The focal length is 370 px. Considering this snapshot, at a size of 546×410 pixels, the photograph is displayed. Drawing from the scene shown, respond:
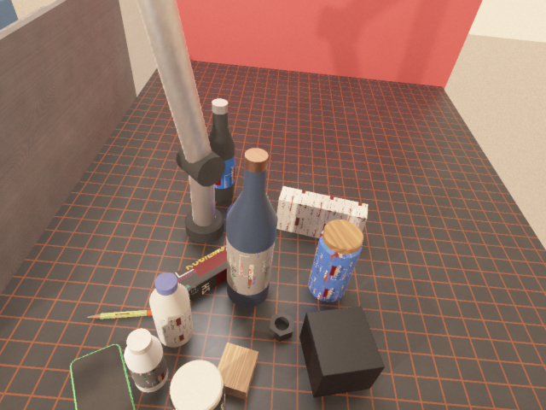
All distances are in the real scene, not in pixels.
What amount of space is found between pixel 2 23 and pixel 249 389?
2468 millimetres

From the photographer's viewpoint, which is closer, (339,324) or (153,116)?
(339,324)

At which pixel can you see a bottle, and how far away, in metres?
[223, 149], 0.736 metres

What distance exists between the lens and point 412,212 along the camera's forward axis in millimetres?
860

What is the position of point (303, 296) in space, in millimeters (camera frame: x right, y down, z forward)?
(55, 168, 668)

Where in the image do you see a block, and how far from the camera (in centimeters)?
[237,369], 53.6 centimeters

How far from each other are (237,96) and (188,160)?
0.650 metres

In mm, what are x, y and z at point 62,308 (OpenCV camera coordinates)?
(-352, 174, 612)

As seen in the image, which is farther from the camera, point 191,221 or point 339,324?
point 191,221

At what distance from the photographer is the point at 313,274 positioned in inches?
25.26

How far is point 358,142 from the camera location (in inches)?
41.76

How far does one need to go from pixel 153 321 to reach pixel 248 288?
170mm

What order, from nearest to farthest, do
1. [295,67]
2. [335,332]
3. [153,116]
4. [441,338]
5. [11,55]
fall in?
[335,332] → [441,338] → [11,55] → [153,116] → [295,67]

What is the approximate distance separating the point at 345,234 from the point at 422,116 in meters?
0.806

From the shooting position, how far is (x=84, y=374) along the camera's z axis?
0.532m

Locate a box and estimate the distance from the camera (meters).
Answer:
(339, 351), 0.515 meters

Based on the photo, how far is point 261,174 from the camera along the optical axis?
47.1 centimetres

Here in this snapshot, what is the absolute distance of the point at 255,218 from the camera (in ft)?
1.658

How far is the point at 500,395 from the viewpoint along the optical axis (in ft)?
1.869

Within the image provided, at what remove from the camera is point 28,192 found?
0.885m
